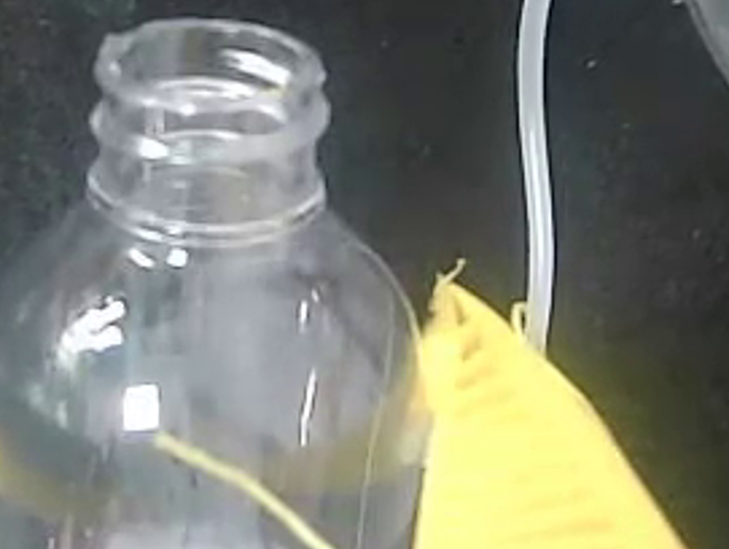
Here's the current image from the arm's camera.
So how far away from us is pixel column 469, row 265 in this picture? No need to be exact. Answer in a sentence. The distance between the camera and pixel column 469, row 265 comes out to 195 mm.
Roughly how far is pixel column 17, row 127 from pixel column 434, row 74 in the actual scene? No need to be exact. Answer in a sentence. Pixel column 434, row 74 lies at a distance from pixel column 17, row 127 of about 65 mm.
How far away from the viewer does pixel column 4, row 9 sit? No need to be exact. Answer in a sentence. The range from the camera to pixel column 4, row 9 is 178 mm.
Pixel column 582, row 173 is how far from pixel column 4, row 9? No need to be exact. Answer in a sentence. In the real scene, pixel column 4, row 9 and pixel column 582, row 173 are separated by 93 mm, point to point.
distance camera pixel column 582, row 173
No need to be exact. Answer in a sentence. Pixel column 582, row 173 is at a depth of 195 mm.
